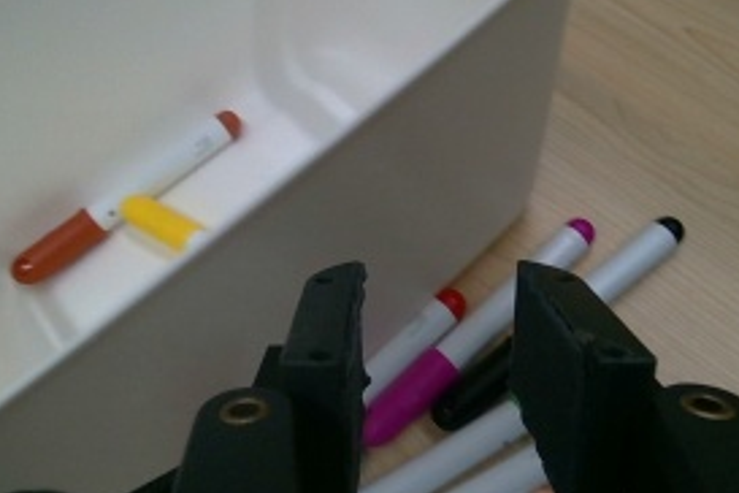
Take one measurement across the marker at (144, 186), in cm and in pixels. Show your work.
True span ≈ 13.0 cm
Edges: (18, 278), (237, 119)
Apparent span = √((237 − 18)² + (278 − 119)²) = 271 px
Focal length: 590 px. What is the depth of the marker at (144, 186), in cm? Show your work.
Depth = focal length × true span ÷ apparent span = 590 × 13.0 ÷ 271 = 28.3 cm
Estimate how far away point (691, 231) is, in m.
0.261
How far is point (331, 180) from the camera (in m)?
0.135
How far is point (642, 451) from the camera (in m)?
0.071
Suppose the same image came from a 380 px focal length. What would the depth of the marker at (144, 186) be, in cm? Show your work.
Depth = focal length × true span ÷ apparent span = 380 × 13.0 ÷ 271 = 18.2 cm
